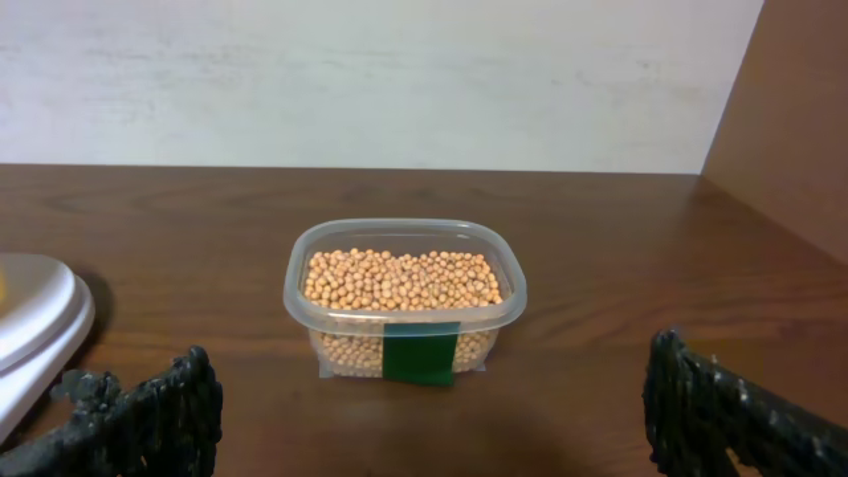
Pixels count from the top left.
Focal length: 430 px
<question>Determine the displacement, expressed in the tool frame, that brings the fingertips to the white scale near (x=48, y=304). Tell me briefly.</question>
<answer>Shift 0.254 meters left, 0.091 meters down and 0.170 meters forward.</answer>
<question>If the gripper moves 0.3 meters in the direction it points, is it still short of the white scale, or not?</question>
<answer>no</answer>
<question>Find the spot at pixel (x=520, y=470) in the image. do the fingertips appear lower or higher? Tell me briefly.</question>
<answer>In the image, the fingertips appear higher than the spot at pixel (x=520, y=470).</answer>
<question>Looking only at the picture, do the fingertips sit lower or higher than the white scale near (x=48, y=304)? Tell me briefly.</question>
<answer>In the picture, the fingertips appear lower than the white scale near (x=48, y=304).</answer>
